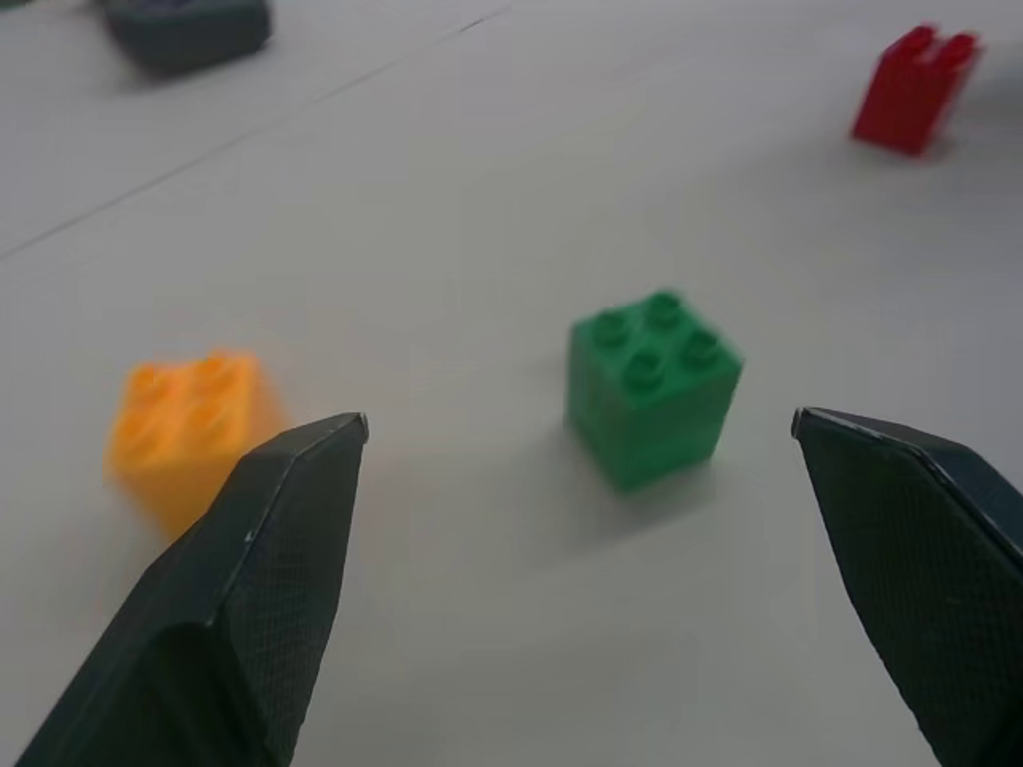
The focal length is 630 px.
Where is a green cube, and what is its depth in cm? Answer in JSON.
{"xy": [652, 387], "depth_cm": 13.8}
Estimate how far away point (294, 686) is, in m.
0.07
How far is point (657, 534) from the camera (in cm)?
14.6
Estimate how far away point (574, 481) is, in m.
0.16
